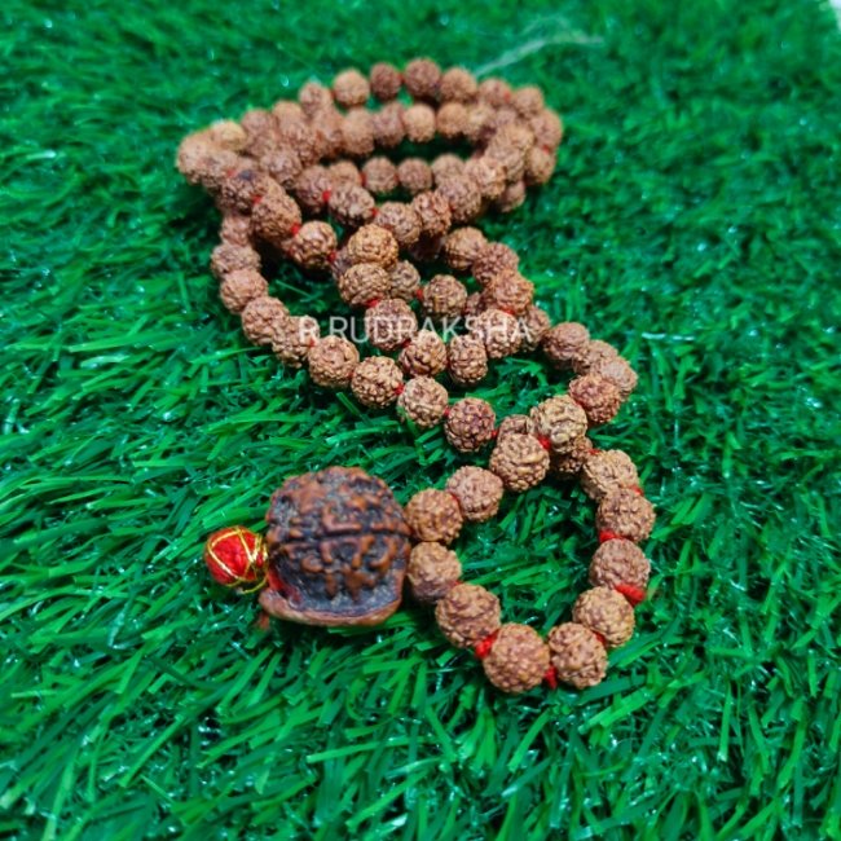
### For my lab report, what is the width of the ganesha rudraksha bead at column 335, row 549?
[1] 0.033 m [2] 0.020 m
[2] 0.020 m

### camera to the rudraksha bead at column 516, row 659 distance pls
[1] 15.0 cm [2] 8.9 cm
[1] 15.0 cm

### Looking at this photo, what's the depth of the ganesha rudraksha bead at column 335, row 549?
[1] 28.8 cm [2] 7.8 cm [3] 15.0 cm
[3] 15.0 cm

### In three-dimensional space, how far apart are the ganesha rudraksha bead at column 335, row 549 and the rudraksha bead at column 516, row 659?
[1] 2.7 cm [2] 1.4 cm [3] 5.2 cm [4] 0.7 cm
[1] 2.7 cm

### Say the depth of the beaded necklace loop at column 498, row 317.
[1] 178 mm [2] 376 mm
[1] 178 mm

